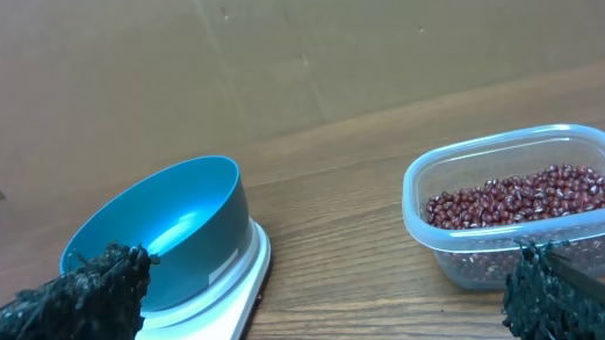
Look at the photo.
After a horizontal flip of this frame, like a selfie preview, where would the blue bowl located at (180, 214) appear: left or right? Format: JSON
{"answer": "right"}

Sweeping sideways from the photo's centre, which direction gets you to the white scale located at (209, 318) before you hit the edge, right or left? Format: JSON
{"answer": "left"}

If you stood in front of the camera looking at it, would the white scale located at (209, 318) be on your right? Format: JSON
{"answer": "yes"}

